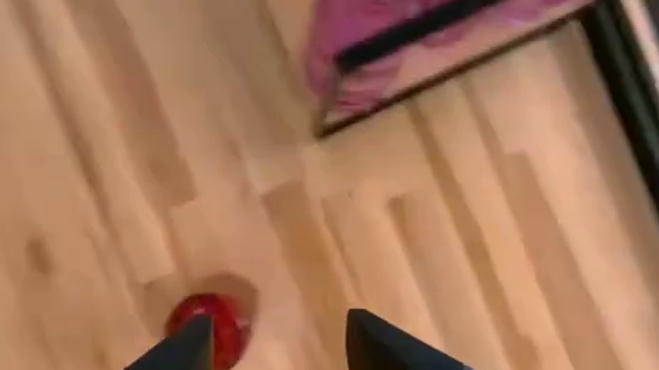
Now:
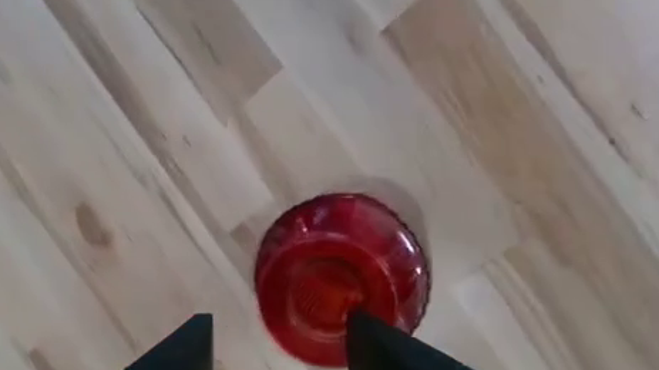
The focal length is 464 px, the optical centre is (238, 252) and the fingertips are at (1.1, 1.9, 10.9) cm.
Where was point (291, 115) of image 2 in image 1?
[197, 225]
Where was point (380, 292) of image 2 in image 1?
[227, 343]
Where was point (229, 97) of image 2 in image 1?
[163, 203]
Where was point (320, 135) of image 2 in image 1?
[212, 242]
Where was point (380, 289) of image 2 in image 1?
[228, 341]
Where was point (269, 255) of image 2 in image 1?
[181, 313]
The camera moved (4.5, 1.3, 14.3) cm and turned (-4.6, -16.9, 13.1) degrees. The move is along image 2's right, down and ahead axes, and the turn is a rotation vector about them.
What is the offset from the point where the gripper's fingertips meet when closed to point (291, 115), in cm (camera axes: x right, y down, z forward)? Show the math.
In image 1: (197, 225)
Lens distortion: small
Corrected for the turn = (197, 225) rotated by (4.6, 16.9, -13.1) degrees = (325, 181)
Disparity in y = 181 - 115 = 66 px
Pixels from centre = 181 - 252 = -71 px
Depth = (focal length * move down - pixels from centre * move ahead) / disparity = (464 * 1.3 - (-71) * 14.3) / 66 = (603.2 - (-1015.3)) / 66 = 1618.5 / 66 = 24.5 cm
Right of the camera = (x - centre x) * depth / focal length = (291 - 238) * 24.5 / 464 = 2.8 cm
Down from the camera = (y - centre y) * depth / focal length = (115 - 252) * 24.5 / 464 = -7.2 cm
From the fingertips = (right, down, depth) - fingertips = (2.8, -7.2, 24.5) - (1.1, 1.9, 10.9) = (1.7, -9.1, 13.6) cm
Would the fingertips close on that exact spot? no
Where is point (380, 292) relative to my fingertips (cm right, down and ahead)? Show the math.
In image 1: (227, 343)
Lens distortion: small
Corrected for the turn = (227, 343) rotated by (4.6, 16.9, -13.1) degrees = (383, 292)
Disparity in x = 383 - 380 = 3 px, too small to triangulate
Depth by eye ≈ 11.6 cm
Right of the camera = (x - centre x) * depth / focal length = (380 - 238) * 11.6 / 464 = 3.6 cm
Down from the camera = (y - centre y) * depth / focal length = (292 - 252) * 11.6 / 464 = 1.0 cm
From the fingertips = (right, down, depth) - fingertips = (3.6, 1.0, 11.6) - (1.1, 1.9, 10.9) = (2.5, -0.9, 0.7) cm
Would the fingertips close on that exact spot? maybe
